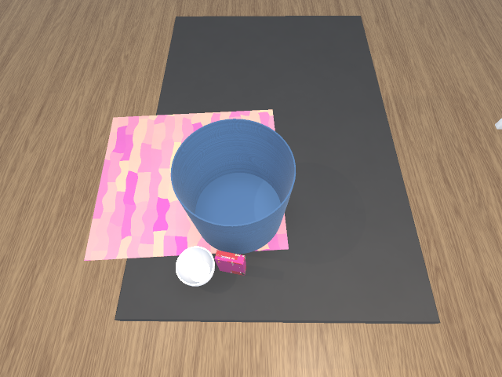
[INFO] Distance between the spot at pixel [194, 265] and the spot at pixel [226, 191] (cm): 16.2
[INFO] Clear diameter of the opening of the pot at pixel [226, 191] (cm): 18.6
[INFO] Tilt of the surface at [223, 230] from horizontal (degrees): 88
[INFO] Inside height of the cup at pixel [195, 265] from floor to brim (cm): 4.3
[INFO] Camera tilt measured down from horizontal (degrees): 62
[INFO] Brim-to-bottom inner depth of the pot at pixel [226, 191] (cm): 16.2
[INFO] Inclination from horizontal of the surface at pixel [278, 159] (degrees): 88
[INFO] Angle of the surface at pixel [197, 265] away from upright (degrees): 89
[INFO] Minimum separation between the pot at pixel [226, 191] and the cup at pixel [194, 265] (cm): 1.5
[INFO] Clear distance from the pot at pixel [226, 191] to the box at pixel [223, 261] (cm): 1.6
